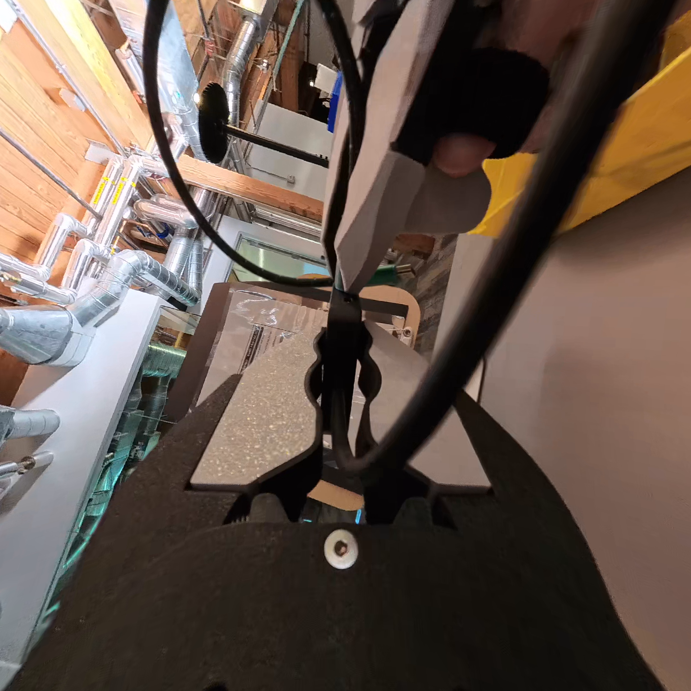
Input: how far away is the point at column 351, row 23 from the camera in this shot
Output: 438.0 centimetres
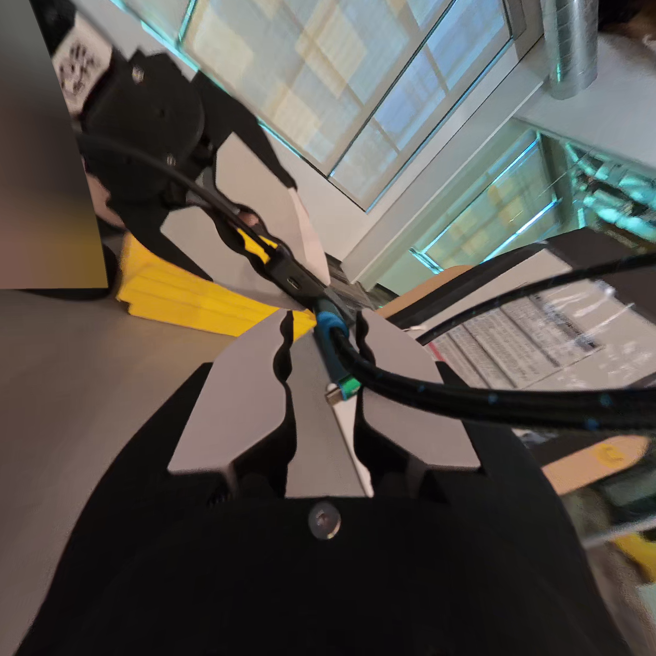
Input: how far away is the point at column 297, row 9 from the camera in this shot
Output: 202.6 centimetres
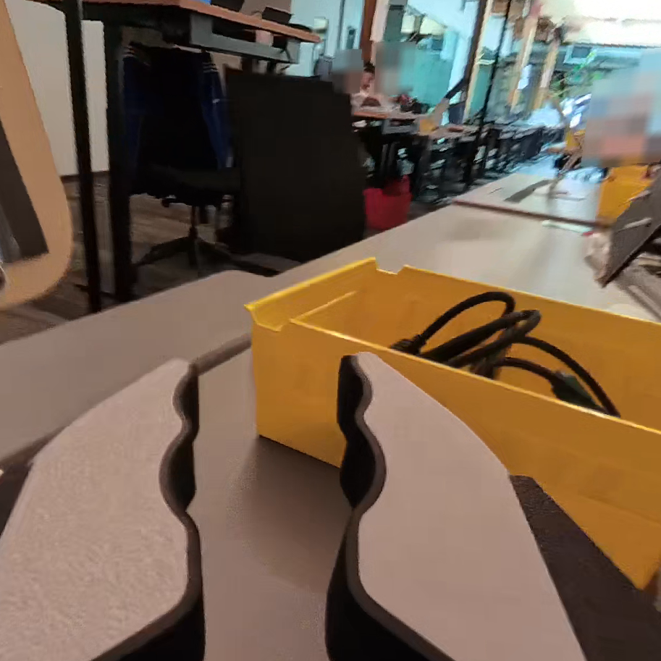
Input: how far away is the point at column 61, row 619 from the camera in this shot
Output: 6.2 centimetres
